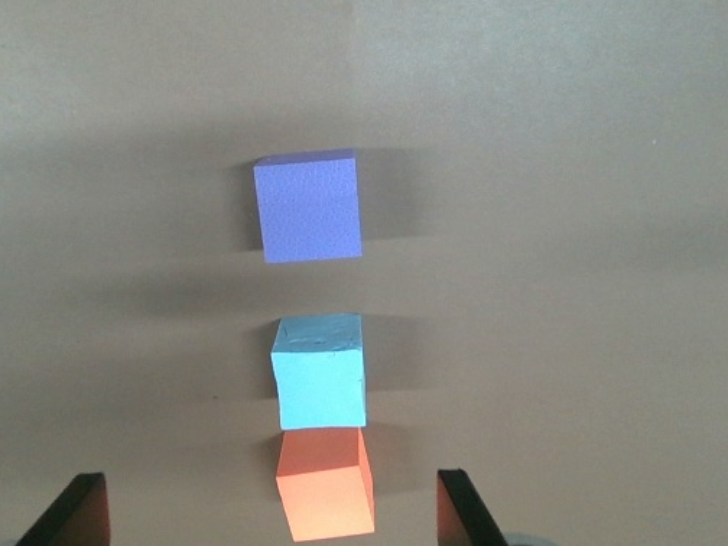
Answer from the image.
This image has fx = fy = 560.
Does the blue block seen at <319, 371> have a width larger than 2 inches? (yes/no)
Yes.
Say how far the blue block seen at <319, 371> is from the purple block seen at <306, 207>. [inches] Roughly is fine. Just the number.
4
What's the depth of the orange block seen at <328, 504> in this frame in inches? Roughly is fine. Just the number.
16
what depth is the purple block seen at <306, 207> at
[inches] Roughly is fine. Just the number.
13
